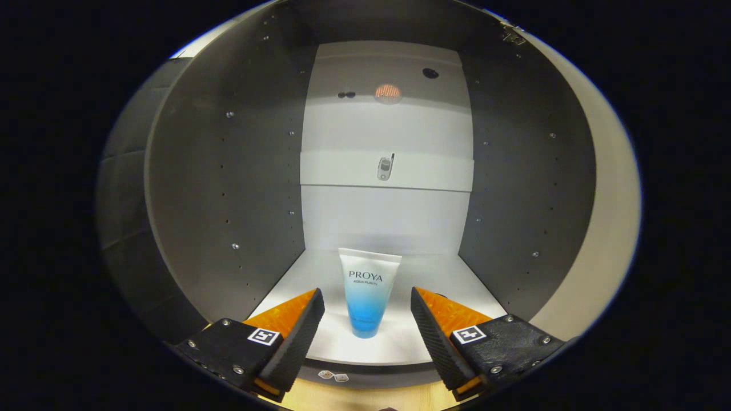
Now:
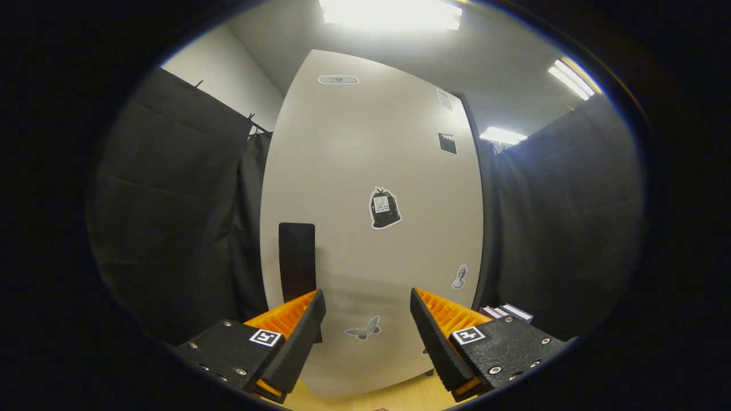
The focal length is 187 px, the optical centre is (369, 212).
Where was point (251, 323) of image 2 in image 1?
on the gripper
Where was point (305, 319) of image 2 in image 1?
on the gripper
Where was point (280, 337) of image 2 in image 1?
on the gripper
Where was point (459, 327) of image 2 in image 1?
on the gripper
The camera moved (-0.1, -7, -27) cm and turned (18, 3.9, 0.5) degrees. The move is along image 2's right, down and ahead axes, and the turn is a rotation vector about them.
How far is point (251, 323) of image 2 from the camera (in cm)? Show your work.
Same point in image 1: it moves with the camera, so can't triangulate
Estimated depth ≈ 7.5 cm
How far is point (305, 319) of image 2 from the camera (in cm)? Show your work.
Same point in image 1: it moves with the camera, so can't triangulate
Estimated depth ≈ 9.4 cm
